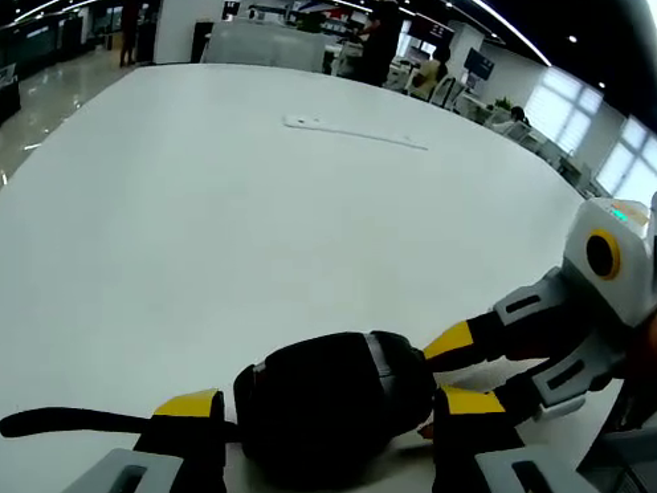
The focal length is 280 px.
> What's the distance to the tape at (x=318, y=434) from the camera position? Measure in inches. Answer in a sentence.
Along the camera's viewing axis, the tape at (x=318, y=434) is 3 inches out.
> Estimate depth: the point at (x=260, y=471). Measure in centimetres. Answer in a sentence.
Measured from the camera, the point at (x=260, y=471) is 11 centimetres away.
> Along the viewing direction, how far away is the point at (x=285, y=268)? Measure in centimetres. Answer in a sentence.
Looking through the camera, the point at (x=285, y=268) is about 22 centimetres away.
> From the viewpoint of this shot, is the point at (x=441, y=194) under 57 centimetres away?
Yes
